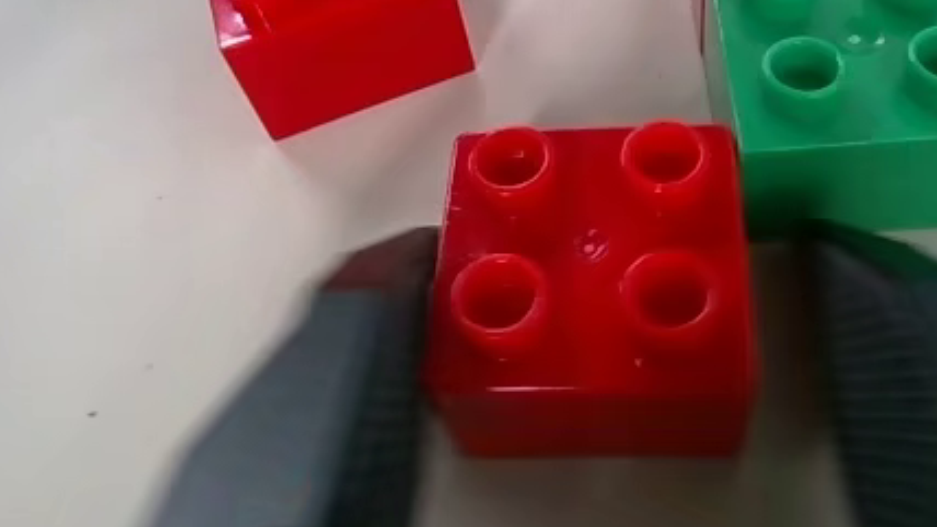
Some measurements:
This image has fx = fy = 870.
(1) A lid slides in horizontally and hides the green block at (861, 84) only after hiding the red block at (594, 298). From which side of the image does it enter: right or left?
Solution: Left
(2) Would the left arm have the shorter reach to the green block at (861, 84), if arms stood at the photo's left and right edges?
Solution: No
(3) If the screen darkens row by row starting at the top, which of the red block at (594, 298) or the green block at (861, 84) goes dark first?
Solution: The green block
